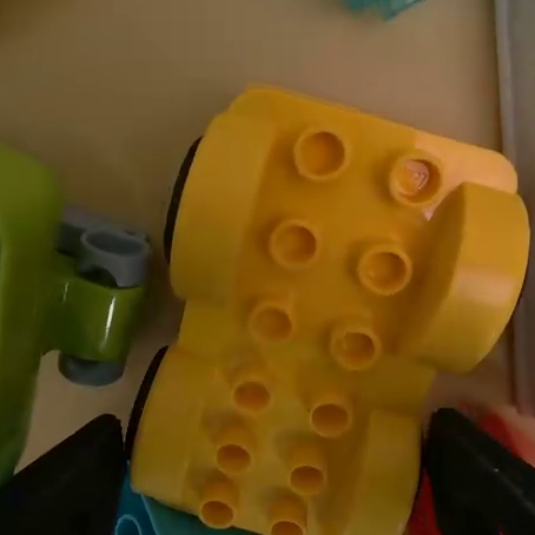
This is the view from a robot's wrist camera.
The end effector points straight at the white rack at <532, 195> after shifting 51 millimeters right and 46 millimeters up.
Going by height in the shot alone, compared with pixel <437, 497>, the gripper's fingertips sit higher.
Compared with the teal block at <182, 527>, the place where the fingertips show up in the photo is higher.
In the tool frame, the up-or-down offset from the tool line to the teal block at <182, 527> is 15 millimeters down.
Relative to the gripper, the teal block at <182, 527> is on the left.
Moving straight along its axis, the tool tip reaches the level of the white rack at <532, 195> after 19 millimeters.
